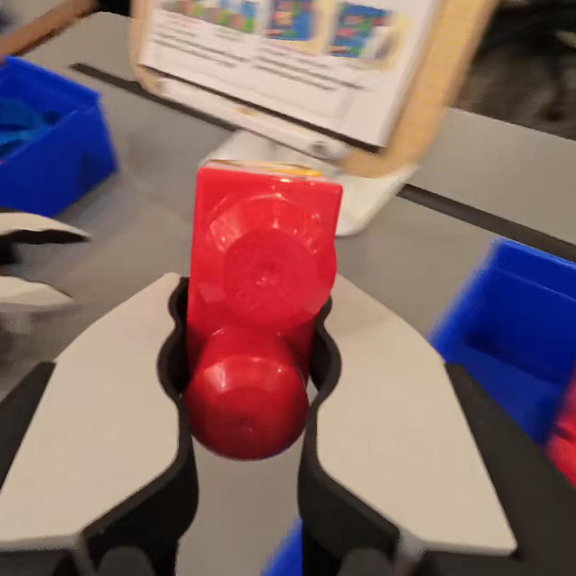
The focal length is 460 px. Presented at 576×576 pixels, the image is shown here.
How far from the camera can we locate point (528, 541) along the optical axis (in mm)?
63

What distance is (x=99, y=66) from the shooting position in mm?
783

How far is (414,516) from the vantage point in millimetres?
65

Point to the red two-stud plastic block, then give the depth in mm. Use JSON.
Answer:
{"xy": [259, 270], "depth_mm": 86}

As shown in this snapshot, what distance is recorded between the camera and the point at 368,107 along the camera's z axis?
0.376 m

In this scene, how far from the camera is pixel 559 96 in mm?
1786

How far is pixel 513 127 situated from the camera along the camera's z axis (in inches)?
23.55

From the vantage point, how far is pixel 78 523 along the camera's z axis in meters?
0.059

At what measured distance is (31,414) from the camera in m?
0.076
